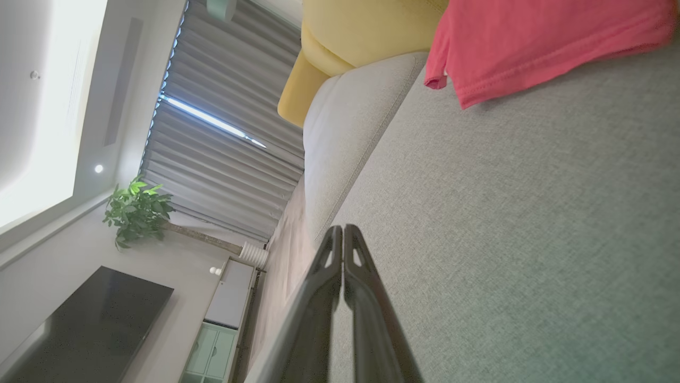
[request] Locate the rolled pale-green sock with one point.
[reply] no rolled pale-green sock visible
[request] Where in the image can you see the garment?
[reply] (x=530, y=43)
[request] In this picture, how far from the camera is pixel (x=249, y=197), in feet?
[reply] 12.9 ft
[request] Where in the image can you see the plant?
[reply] (x=137, y=212)
